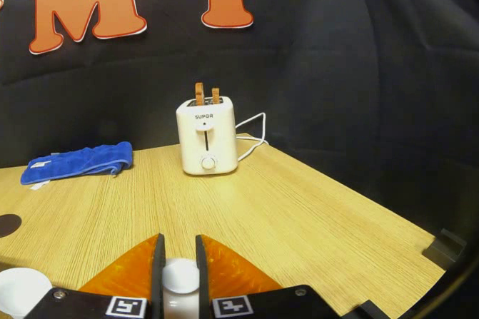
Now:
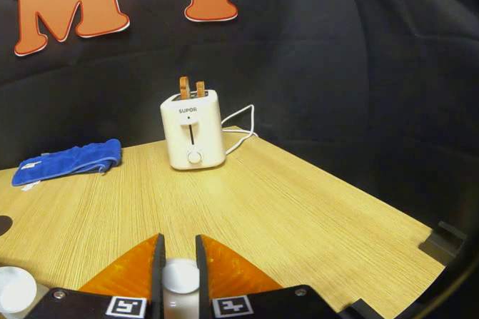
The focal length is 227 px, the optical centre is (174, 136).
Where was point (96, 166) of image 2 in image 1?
[107, 168]
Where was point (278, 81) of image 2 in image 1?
[290, 90]
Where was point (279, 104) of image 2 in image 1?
[291, 113]
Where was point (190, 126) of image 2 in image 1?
[206, 132]
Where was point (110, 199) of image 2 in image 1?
[122, 201]
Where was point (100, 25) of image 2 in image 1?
[117, 27]
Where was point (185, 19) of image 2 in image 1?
[201, 25]
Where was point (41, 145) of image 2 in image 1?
[52, 145]
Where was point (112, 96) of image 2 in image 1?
[126, 99]
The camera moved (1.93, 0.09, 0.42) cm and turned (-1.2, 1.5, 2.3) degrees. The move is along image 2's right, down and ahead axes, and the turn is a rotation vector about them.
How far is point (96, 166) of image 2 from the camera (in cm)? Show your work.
In image 1: (107, 168)
Lens distortion: too large to triangulate
Depth by eye ≈ 56.8 cm
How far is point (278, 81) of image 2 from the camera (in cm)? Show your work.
In image 1: (290, 90)
Lens distortion: too large to triangulate
Depth by eye ≈ 71.3 cm
